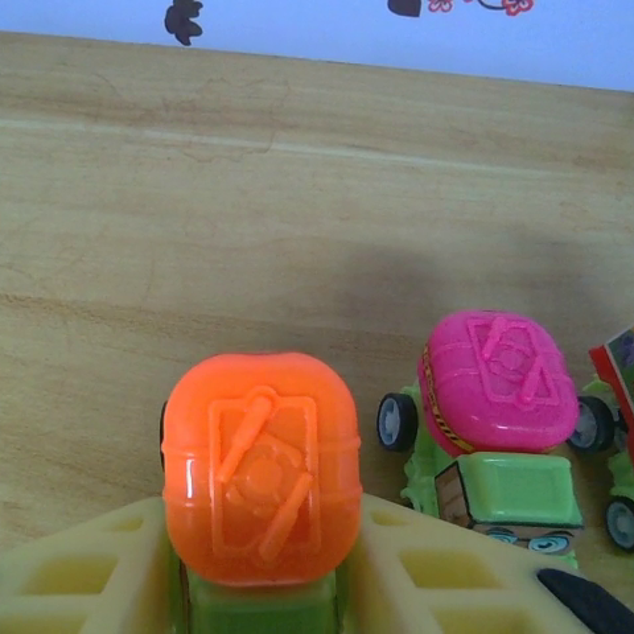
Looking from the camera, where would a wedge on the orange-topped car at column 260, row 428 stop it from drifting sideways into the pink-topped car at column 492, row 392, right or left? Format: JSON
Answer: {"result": "right"}
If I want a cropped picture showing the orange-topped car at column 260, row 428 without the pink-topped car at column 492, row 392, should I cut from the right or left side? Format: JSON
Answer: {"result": "right"}
